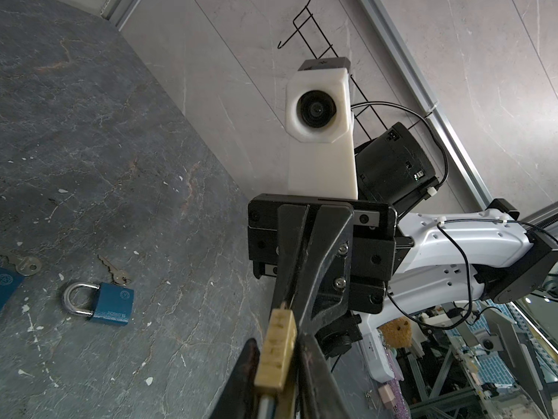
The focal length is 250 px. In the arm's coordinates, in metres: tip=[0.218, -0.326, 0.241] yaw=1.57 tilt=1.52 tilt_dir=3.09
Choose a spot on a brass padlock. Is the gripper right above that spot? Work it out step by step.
Brass padlock: at (276, 350)
Going straight down, the gripper lands: below the image
Offset right in the image ≈ -0.013 m
Offset up in the image ≈ -0.009 m (measured parallel to the ground, though from here the point appears above the landing spot)
Image right, in the arm's axes = (cos(yaw), sin(yaw)) = (cos(1.57), sin(1.57)) = (0.001, 1.000)
Image up, in the arm's axes = (-sin(yaw), cos(yaw)) = (-1.000, 0.001)
Move = offset right × image right + offset up × image up = -0.013 × (0.001, 1.000) + (-0.009) × (-1.000, 0.001) = (0.009, -0.013) m
Target = tip + move = (0.218, -0.326) + (0.009, -0.013) = (0.227, -0.339) m
Length of the move = √(0.009² + (-0.013)²) = 0.016 m
Lined up (within 0.02 m)? 0.016 < 0.02, so yes
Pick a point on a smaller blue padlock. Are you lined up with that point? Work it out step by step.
Smaller blue padlock: at (112, 303)
Going straight down, the gripper lands: below the image
Offset right in the image ≈ -0.031 m
Offset up in the image ≈ 0.126 m
Image right, in the arm's axes = (cos(yaw), sin(yaw)) = (cos(1.57), sin(1.57)) = (0.001, 1.000)
Image up, in the arm's axes = (-sin(yaw), cos(yaw)) = (-1.000, 0.001)
Move = offset right × image right + offset up × image up = -0.031 × (0.001, 1.000) + 0.126 × (-1.000, 0.001) = (-0.126, -0.031) m
Target = tip + move = (0.218, -0.326) + (-0.126, -0.031) = (0.092, -0.357) m
Length of the move = √((-0.126)² + (-0.031)²) = 0.130 m
Lined up (within 0.02 m)? 0.130 ≥ 0.02, so no
